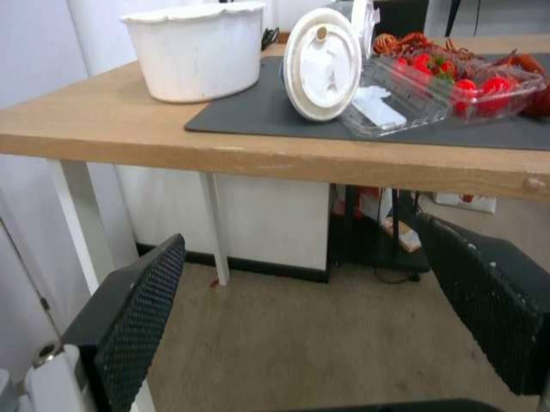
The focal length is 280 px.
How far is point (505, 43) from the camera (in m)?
0.658
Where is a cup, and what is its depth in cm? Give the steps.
Pixel: (323, 62)
Edge pixels: (283, 64), (361, 64)
Size in the image = 361 - 283 = 78 px
Actual size ≈ 8.8 cm
Distance from the camera = focal length × actual size / size in the image = 280 × 8.8 / 78 = 31.6 cm
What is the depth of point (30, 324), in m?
1.052
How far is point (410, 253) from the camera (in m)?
1.186
